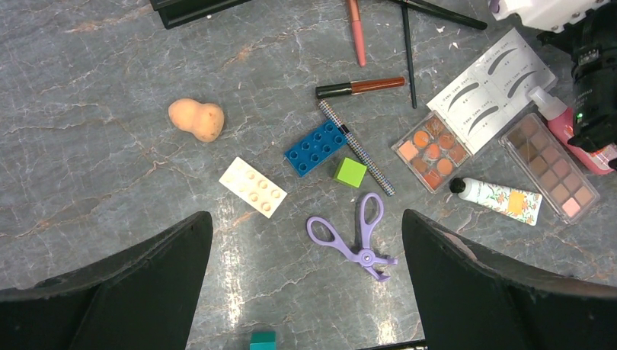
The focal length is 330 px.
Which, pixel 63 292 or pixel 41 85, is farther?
pixel 41 85

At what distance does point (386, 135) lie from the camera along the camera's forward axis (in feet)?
1.215

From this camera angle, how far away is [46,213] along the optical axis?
329 mm

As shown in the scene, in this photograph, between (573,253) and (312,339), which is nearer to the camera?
(312,339)

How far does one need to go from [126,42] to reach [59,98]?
90 mm

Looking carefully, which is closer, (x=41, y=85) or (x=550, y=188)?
(x=41, y=85)

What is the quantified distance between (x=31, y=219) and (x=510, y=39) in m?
0.566

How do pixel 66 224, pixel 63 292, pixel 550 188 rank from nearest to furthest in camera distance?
1. pixel 63 292
2. pixel 66 224
3. pixel 550 188

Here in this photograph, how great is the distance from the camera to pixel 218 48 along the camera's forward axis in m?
0.358

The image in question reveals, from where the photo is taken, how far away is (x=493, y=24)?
1.292ft

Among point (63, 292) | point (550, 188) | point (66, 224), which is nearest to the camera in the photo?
point (63, 292)

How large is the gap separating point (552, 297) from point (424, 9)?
39.4 cm

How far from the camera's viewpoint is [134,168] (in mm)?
341

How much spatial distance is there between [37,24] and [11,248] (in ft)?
0.756

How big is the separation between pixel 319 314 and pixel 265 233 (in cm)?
10.4

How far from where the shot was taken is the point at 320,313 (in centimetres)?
34.9

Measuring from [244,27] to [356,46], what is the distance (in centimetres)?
12.6

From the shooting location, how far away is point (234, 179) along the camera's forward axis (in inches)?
13.12

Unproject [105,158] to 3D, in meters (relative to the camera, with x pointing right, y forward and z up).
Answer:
(-0.210, 0.338, 0.017)

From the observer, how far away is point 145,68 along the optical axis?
1.145 feet

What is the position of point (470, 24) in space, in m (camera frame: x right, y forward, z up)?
(0.191, 0.384, 0.178)

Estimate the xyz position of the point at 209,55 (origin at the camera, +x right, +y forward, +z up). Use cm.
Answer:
(-10.8, 35.7, 13.0)

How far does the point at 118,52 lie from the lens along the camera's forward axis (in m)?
0.347
